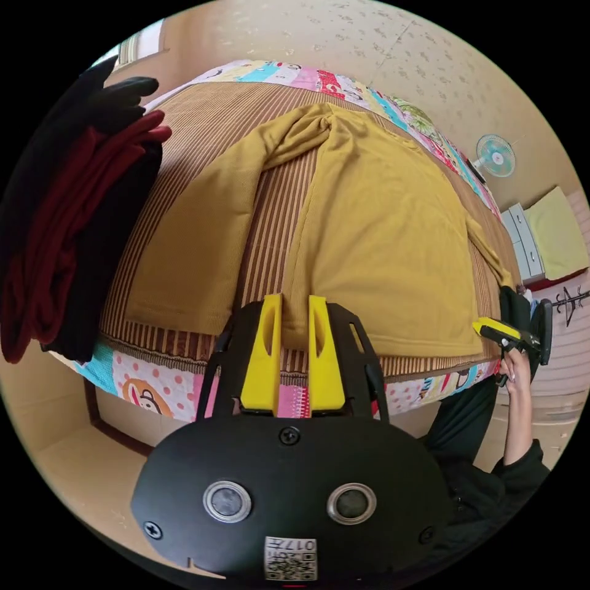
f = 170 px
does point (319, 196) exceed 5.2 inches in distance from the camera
Yes.

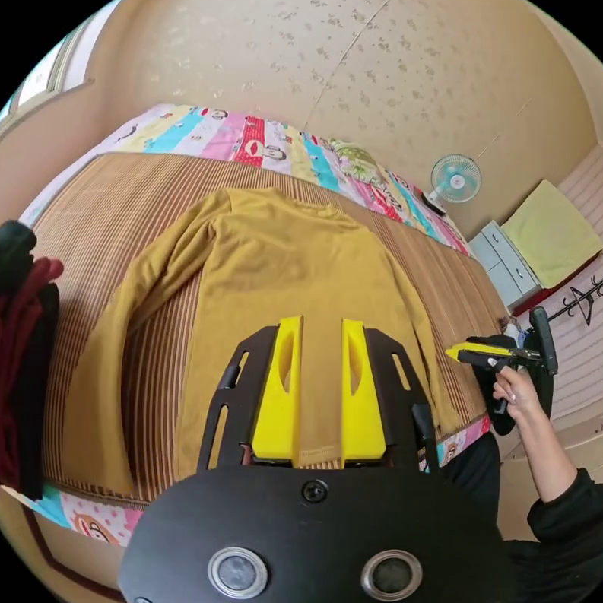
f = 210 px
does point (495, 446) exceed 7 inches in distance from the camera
Yes.

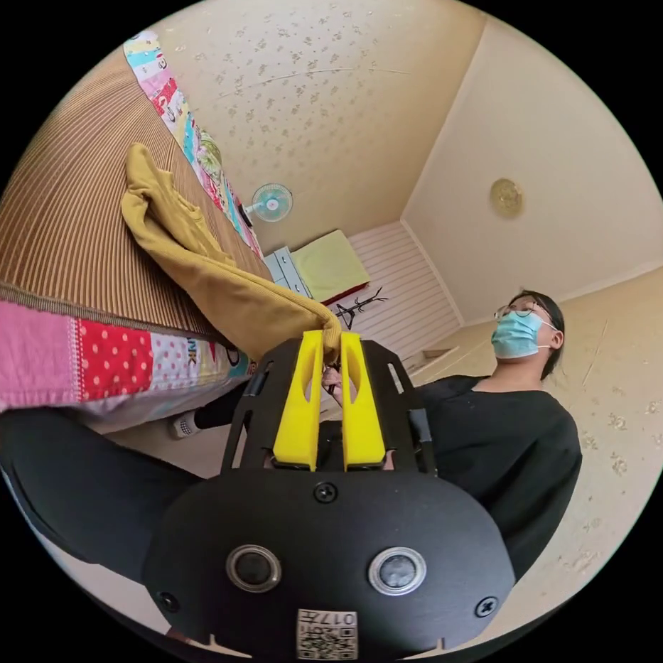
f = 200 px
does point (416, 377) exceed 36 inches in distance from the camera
Yes.

